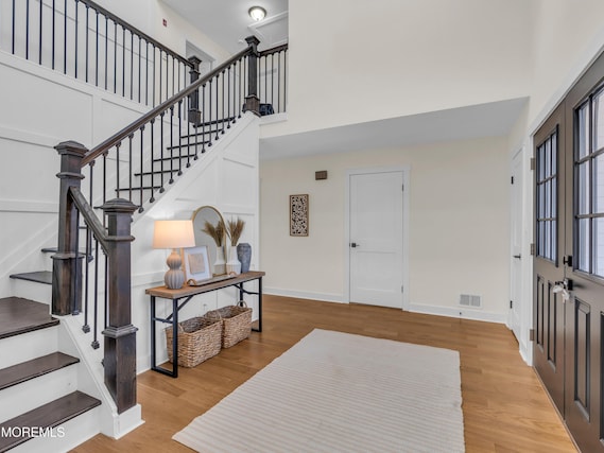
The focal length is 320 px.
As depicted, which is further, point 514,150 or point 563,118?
point 514,150

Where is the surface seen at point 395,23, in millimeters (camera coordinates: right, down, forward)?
(959, -2086, 3346)

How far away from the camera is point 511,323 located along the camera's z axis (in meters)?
3.81

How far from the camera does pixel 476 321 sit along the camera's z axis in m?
4.15

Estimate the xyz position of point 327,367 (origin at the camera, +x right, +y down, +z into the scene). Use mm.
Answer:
(217, 1212, 2786)

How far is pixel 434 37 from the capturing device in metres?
3.18

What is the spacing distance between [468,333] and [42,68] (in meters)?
5.05

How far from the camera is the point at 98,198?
11.0 feet

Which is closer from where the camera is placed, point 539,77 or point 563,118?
point 563,118

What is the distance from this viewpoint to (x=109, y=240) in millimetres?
1810

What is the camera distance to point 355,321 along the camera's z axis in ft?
13.5

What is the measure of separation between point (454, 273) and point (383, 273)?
95 centimetres

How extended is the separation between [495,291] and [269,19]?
210 inches

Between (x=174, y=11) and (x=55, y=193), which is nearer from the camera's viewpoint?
(x=55, y=193)

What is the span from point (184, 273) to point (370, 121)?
2.43 metres

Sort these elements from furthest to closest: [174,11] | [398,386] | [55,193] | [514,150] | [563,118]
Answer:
[174,11] > [514,150] > [55,193] > [398,386] > [563,118]

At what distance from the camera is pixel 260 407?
216 centimetres

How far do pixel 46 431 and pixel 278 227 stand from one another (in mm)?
4244

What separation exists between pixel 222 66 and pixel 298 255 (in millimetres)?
3042

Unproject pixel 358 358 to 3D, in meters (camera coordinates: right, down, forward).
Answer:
(0.52, 1.21, 2.99)

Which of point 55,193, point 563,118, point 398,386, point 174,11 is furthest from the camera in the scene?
point 174,11

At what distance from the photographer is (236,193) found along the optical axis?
144 inches

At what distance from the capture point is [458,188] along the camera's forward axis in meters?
4.35
